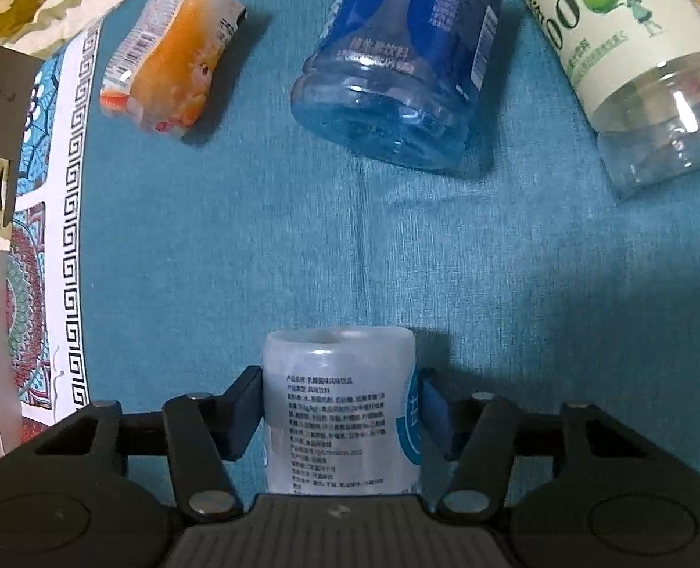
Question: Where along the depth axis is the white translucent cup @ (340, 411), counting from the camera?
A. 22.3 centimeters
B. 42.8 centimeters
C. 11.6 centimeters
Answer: C

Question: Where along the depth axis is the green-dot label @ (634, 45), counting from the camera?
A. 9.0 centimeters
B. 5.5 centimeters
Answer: A

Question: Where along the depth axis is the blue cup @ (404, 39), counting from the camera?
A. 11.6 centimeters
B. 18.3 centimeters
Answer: A

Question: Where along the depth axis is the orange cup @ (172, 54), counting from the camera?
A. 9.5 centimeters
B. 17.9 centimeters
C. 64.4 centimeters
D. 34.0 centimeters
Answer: B

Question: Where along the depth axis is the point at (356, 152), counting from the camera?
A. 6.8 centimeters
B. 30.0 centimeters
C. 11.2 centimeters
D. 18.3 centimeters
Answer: D

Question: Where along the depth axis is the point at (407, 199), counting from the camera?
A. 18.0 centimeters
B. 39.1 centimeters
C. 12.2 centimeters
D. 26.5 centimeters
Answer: A

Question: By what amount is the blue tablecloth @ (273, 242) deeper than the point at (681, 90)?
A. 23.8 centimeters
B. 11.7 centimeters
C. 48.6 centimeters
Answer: B

